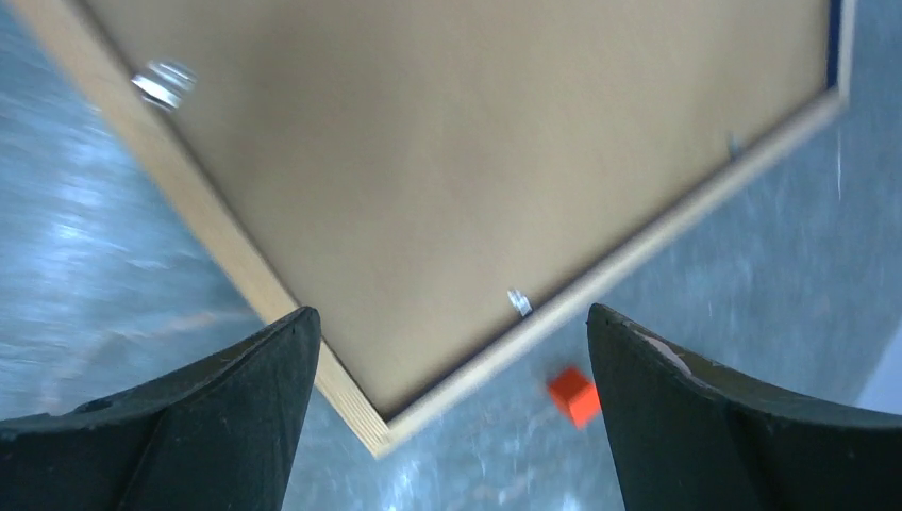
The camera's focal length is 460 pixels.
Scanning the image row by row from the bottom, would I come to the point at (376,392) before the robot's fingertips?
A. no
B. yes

B. yes

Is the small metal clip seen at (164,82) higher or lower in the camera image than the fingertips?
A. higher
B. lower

A. higher

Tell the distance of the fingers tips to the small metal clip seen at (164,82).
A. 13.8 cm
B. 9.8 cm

A. 13.8 cm

